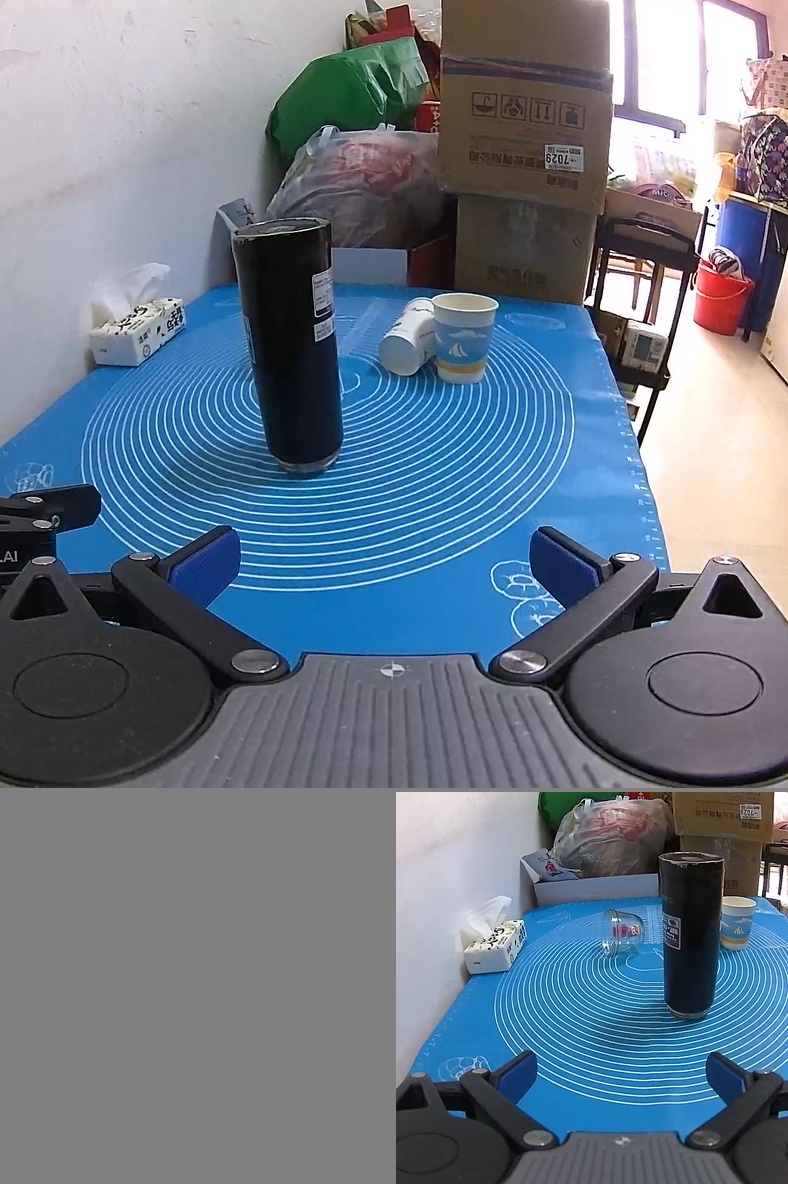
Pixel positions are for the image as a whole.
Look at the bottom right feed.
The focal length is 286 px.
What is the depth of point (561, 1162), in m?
0.051
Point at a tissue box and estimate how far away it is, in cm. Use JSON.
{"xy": [496, 946], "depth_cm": 47.2}
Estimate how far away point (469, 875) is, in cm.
50.0
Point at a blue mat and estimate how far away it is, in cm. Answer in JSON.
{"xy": [583, 1013], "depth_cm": 38.8}
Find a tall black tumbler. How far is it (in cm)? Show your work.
Pixel: (691, 937)
Edges: (662, 935), (720, 935)
Size in the image = 720 − 662 = 58 px
Actual size ≈ 6.3 cm
Depth = focal length × actual size ÷ size in the image = 286 × 6.3 ÷ 58 = 31.1 cm
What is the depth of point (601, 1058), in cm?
31.9
